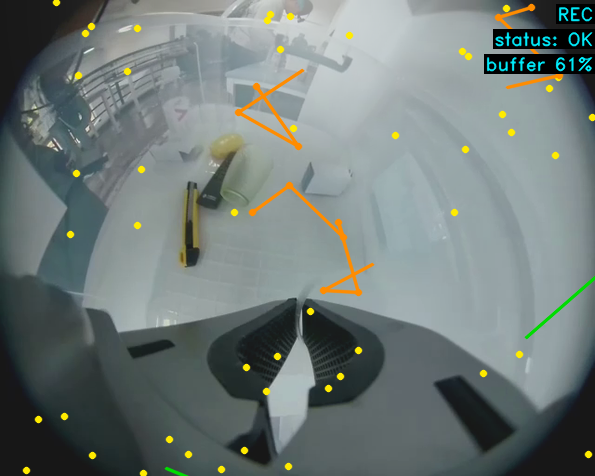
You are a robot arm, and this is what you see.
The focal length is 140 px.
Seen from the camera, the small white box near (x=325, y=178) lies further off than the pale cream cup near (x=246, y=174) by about 5.5 centimetres.
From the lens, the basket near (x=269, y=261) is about 24.2 centimetres away.
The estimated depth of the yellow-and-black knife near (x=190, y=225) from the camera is 20.5 centimetres.
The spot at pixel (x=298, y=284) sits 24.4 centimetres from the camera.
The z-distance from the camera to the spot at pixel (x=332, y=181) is 29.9 centimetres.
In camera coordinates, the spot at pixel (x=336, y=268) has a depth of 27.7 centimetres.
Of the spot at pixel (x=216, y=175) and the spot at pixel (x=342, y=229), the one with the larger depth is the spot at pixel (x=342, y=229).
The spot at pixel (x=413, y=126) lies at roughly 20.5 centimetres from the camera.
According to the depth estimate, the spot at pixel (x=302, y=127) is 43.1 centimetres from the camera.
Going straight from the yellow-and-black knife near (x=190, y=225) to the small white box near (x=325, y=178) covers 27.8 centimetres.
